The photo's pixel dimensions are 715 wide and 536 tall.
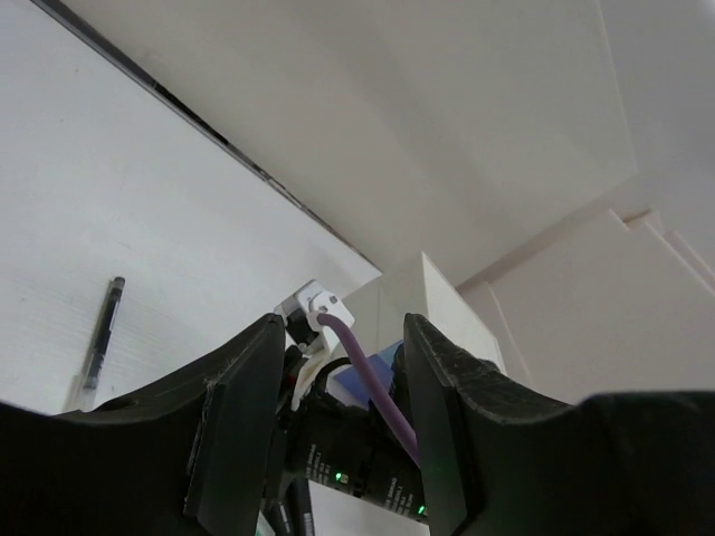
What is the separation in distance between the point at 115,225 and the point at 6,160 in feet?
0.316

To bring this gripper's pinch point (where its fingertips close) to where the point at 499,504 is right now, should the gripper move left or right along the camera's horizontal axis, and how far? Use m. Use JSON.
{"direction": "right", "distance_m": 0.025}

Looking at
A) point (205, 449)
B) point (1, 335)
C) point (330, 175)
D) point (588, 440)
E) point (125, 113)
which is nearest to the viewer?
point (588, 440)

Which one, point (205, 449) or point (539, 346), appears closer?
point (205, 449)

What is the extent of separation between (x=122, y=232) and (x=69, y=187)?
0.059m

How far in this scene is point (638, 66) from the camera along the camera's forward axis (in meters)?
0.729

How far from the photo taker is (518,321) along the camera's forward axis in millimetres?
979

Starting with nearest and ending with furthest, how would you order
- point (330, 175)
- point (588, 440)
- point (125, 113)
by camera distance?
point (588, 440)
point (125, 113)
point (330, 175)

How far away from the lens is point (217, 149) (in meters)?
0.654

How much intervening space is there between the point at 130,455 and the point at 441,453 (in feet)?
0.180

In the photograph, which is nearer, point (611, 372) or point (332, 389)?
point (332, 389)

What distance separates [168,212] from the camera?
1.616ft

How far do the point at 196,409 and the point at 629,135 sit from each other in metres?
0.983

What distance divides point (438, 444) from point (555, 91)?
801mm

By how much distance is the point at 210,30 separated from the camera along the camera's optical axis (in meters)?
0.581

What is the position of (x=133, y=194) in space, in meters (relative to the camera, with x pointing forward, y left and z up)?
(0.463, 0.242, 0.085)

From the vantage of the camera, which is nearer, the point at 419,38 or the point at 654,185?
the point at 419,38

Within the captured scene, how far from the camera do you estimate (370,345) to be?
57.5cm

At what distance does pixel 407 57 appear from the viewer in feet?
2.139

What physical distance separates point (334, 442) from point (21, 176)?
1.123ft

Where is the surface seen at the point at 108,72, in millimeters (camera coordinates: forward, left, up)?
(537, 313, 251)

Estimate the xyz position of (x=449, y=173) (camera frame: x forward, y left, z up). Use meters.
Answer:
(0.833, -0.170, 0.192)

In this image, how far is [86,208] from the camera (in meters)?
0.404

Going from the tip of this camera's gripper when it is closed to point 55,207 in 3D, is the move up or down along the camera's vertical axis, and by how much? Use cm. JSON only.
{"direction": "up", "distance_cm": 7.5}

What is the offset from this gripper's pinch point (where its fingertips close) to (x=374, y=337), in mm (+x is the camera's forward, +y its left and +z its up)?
(433, -25, -68)

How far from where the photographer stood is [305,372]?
0.283m

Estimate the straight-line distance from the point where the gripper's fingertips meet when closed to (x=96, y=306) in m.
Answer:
0.302
